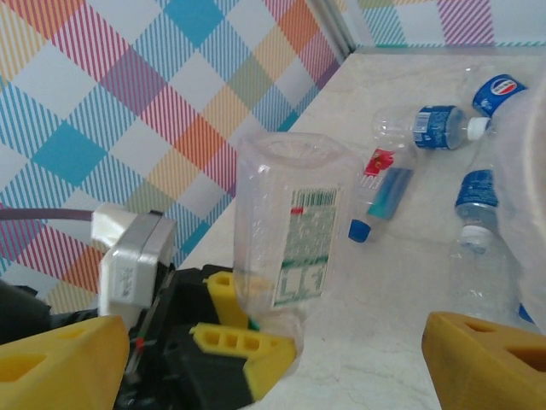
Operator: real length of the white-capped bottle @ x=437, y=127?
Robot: 15.6 cm.
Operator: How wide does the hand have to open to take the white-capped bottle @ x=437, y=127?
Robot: 6.1 cm.
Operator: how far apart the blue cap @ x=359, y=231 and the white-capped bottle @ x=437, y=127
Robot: 18.0 cm.
